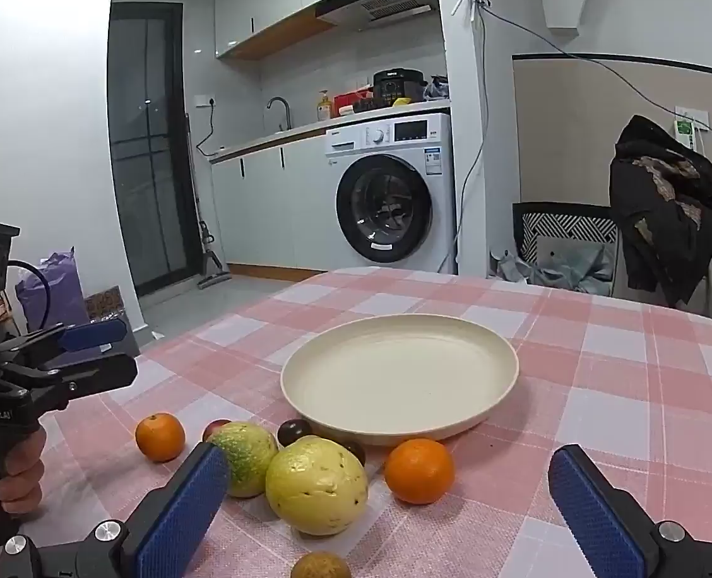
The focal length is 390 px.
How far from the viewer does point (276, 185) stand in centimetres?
221.3

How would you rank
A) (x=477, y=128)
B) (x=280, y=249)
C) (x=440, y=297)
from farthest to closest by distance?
(x=280, y=249) → (x=477, y=128) → (x=440, y=297)

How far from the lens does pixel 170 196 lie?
2394 mm

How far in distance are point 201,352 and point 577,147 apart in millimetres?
1855

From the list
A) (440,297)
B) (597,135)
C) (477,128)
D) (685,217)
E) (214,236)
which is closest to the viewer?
(440,297)

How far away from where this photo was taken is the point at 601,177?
1.528 metres

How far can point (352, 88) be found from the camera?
2.349 meters

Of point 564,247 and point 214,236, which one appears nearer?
point 564,247

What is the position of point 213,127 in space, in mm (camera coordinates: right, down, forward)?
(-1065, -1226, 2575)

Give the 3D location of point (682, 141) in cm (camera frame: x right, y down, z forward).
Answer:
(139.1, -72.5, 115.9)

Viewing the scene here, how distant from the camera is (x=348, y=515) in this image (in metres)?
0.162

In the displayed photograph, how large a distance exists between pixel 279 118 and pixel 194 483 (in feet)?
10.223

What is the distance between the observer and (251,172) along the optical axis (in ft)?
7.642

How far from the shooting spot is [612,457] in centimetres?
18.8

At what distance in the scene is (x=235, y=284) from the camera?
8.136 feet

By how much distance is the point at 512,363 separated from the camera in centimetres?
27.8

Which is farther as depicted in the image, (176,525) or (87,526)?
(87,526)

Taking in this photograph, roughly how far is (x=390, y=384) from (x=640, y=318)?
313 mm

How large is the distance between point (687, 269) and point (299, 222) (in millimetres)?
1870

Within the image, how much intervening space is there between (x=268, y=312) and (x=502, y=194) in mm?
1362

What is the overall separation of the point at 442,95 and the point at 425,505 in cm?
165.4

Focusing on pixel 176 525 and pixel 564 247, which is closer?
pixel 176 525

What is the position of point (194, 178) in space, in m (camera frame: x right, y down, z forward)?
(-1.147, -0.804, 2.506)
